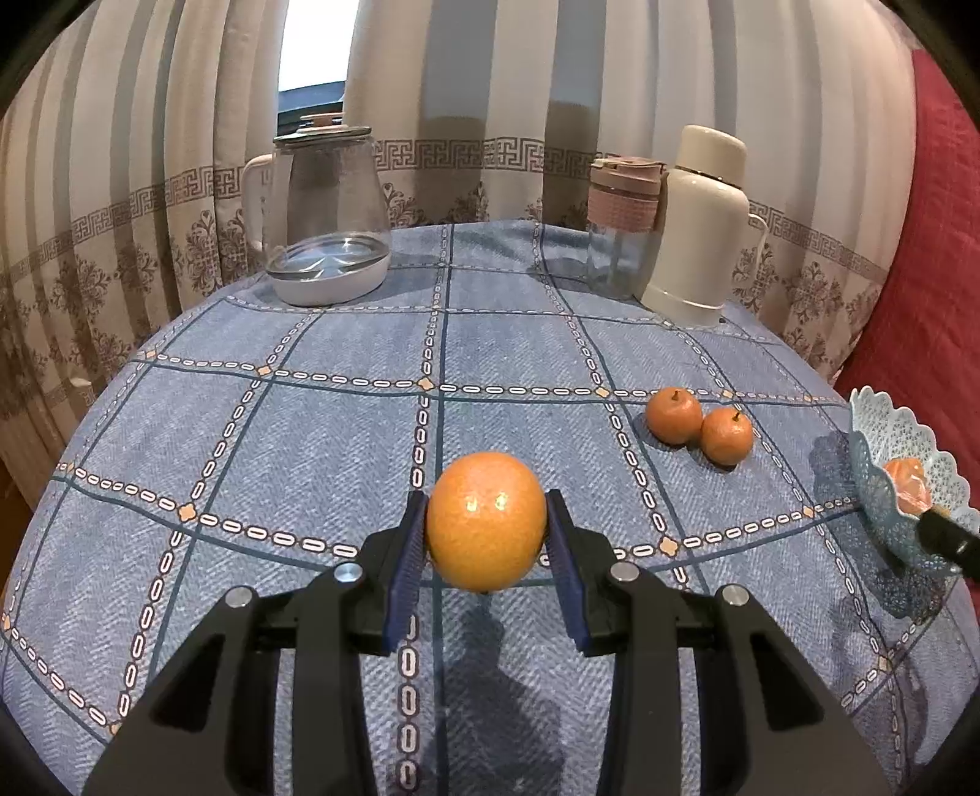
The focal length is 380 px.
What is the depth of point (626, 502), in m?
0.191
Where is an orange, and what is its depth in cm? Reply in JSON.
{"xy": [484, 515], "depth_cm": 9.9}
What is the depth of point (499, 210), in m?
0.489
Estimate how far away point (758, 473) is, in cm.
20.8
